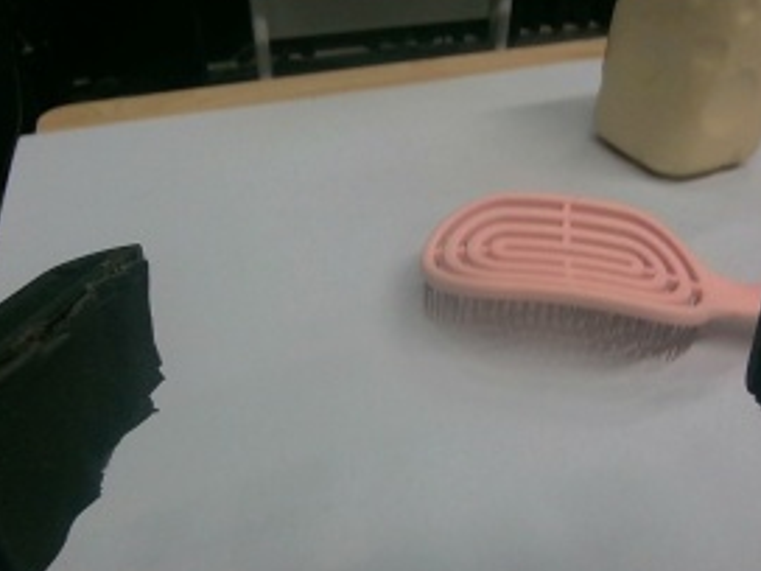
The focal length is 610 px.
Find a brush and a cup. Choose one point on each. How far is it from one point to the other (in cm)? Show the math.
Brush: pixel (560, 267), depth ≈ 24.1 cm
Cup: pixel (714, 12), depth ≈ 30.2 cm
Offset in the image plane ≈ 15.7 cm
Depth offset = 30.2 - 24.1 = 6.1 cm
Straight-line distance = √(offset in the image plane² + depth offset²) = √(15.7² + 6.1²) = 16.8 cm
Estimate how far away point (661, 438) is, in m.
0.218
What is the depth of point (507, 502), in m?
0.198
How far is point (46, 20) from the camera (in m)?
1.550
